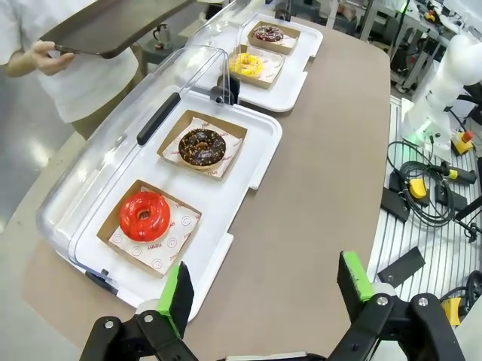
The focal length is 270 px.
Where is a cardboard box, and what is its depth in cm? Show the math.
Pixel: (236, 131)
Opposite edges: (170, 131), (237, 156)
Span in the image = √((237 - 170)² + (156 - 131)²) = 72 px
Real span ≈ 14.9 cm
Depth = focal length × real span / span in the image = 270 × 14.9 / 72 = 55.9 cm
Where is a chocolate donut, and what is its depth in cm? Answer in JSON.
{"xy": [201, 147], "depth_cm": 52.7}
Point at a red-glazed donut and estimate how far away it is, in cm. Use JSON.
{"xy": [144, 214], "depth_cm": 45.4}
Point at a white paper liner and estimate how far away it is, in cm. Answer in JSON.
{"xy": [171, 152], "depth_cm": 54.4}
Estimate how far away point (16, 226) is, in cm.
127.6
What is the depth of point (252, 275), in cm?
44.2
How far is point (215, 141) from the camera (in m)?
0.535
